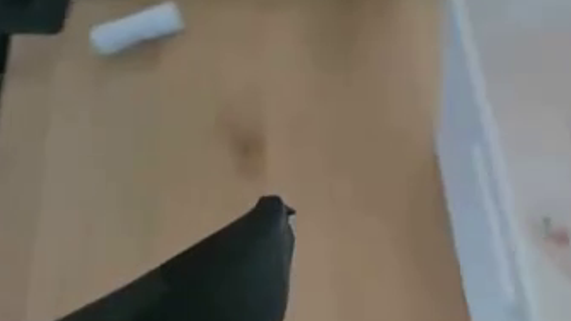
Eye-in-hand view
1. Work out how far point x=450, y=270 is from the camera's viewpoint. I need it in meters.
0.413 m.
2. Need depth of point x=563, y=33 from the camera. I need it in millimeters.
358 mm.
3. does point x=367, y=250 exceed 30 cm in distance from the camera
Yes.
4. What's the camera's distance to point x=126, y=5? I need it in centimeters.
55.1 cm.
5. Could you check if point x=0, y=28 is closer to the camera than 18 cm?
No.
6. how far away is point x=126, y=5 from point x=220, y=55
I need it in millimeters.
111 mm.
